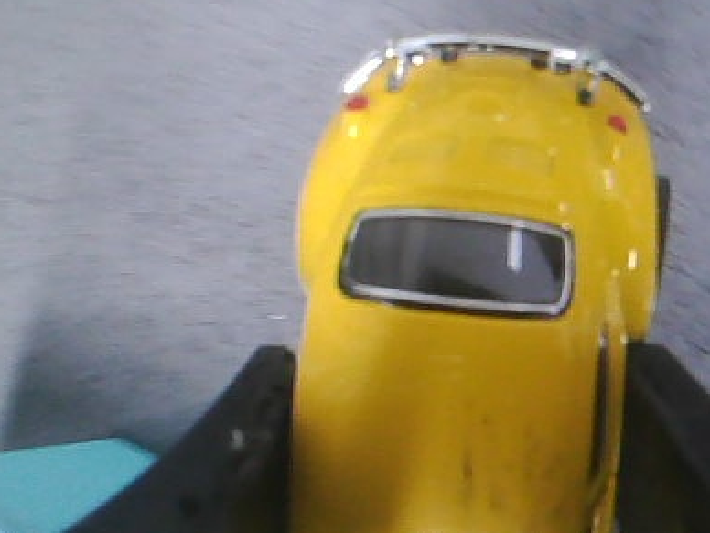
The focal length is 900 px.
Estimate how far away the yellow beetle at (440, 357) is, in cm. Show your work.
Physical size ≈ 3.6 cm
Edges: (300, 353), (622, 363)
Size in the image = √((622 - 300)² + (363 - 353)²) = 322 px
Distance from the camera = focal length · physical size / size in the image = 900 · 3.6 / 322 = 10.1 cm
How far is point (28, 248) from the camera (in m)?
0.366
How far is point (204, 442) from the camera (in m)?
0.087
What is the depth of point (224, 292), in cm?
33.4
